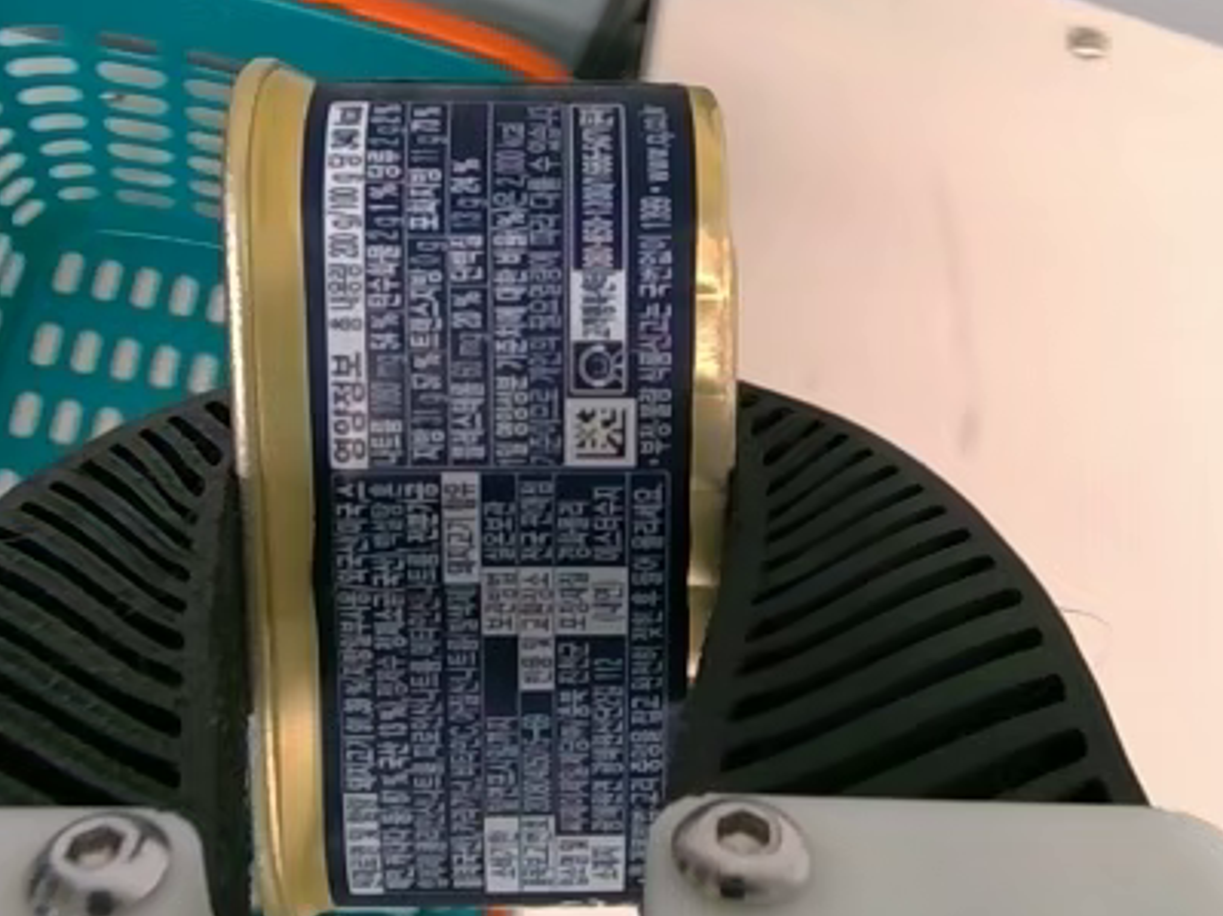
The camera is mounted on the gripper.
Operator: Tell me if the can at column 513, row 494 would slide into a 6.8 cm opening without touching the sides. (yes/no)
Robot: yes
